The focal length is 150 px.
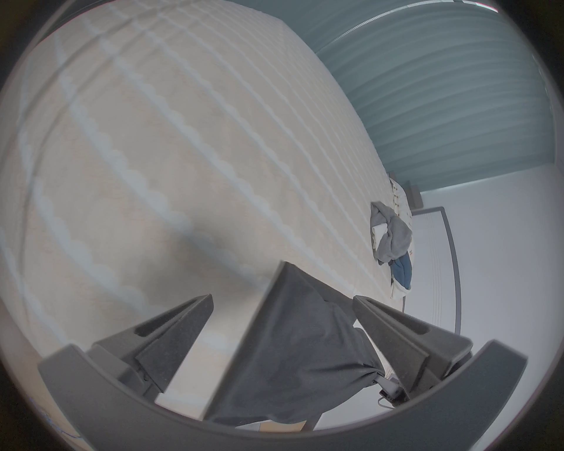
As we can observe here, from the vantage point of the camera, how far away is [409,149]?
1050 mm

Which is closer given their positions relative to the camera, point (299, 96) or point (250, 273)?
point (250, 273)

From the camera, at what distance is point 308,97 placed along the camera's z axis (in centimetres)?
34.3

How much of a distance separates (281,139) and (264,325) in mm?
267

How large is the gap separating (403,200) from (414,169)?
0.563m

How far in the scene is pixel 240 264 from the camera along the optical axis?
15.8 centimetres

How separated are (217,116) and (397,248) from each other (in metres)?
0.597

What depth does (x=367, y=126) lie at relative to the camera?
1079 millimetres

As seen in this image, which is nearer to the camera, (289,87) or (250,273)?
(250,273)

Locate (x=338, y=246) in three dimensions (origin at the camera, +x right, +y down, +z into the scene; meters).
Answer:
(0.119, 0.042, 0.303)

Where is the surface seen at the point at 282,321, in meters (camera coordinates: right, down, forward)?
(0.002, 0.114, 0.164)

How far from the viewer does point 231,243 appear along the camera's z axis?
0.155 meters

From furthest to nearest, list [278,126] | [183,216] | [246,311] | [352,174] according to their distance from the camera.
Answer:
[352,174] > [278,126] > [246,311] > [183,216]

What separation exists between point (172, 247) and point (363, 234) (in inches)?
18.05

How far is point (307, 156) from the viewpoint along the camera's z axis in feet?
0.910

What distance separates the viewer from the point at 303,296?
194mm

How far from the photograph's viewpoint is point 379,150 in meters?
1.206

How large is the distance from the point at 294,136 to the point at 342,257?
26.4cm

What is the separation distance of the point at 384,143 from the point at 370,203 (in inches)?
43.20

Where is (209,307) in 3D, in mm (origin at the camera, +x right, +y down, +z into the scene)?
(-44, 51, 83)

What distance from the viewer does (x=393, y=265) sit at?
629 mm

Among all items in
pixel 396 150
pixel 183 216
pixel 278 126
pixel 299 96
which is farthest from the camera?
pixel 396 150
